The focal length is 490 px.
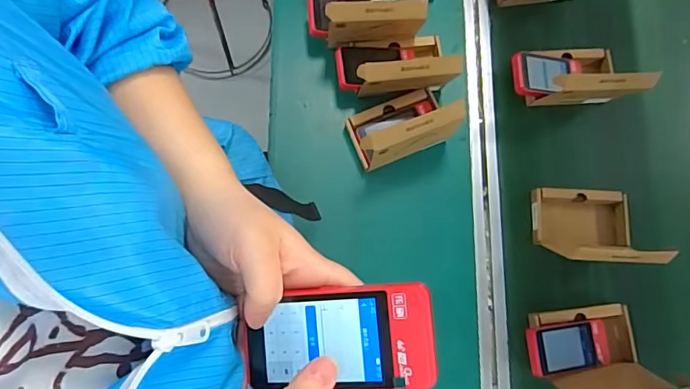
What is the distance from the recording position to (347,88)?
70.0 cm

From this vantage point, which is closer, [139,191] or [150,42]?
[139,191]

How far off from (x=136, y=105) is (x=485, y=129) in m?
0.550

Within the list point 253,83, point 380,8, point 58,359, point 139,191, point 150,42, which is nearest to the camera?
point 58,359

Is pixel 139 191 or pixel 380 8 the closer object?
pixel 139 191

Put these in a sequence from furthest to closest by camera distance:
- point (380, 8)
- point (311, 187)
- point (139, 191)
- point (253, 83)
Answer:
point (253, 83)
point (311, 187)
point (380, 8)
point (139, 191)

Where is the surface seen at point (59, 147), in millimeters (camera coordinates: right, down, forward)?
(-146, -24, 249)

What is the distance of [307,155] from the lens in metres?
0.714

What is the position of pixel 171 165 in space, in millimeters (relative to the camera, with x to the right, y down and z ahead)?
(-119, -20, 334)

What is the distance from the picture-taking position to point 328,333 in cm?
30.3

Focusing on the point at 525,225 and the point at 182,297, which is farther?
the point at 525,225

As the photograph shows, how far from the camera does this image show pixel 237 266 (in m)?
0.292

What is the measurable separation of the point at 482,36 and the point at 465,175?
23.3 centimetres

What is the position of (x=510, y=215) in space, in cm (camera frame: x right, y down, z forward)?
(24.9, 3.2, 73.5)

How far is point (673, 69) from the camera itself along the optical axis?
849 mm

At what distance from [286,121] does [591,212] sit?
1.576 feet

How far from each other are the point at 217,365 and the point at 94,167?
0.129m

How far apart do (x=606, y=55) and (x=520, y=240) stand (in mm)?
335

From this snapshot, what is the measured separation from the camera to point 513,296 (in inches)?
27.92

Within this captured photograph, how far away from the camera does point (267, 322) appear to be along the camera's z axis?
0.309 m

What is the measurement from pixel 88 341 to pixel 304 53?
58.1 centimetres

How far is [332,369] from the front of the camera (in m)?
0.281

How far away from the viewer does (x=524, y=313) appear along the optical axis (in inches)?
27.59
